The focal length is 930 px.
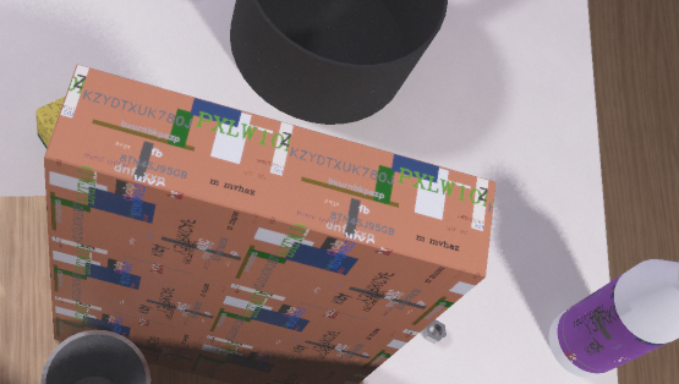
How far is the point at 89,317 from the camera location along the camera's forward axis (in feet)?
1.993

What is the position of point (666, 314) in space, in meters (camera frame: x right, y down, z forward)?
(0.225, 0.085, 0.658)

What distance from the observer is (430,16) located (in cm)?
80.9

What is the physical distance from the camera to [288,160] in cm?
44.4

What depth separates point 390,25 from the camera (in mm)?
871

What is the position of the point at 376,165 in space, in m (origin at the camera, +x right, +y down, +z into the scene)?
(0.018, -0.013, 0.455)

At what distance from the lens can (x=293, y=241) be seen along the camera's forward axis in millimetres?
447

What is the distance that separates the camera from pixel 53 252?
0.514m

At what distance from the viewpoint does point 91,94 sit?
43.1cm

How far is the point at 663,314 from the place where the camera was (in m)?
0.659

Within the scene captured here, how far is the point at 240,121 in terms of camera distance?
0.446 m

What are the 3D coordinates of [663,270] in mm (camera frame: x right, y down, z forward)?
(224, 55, 662)

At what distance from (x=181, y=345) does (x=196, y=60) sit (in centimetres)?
28.3
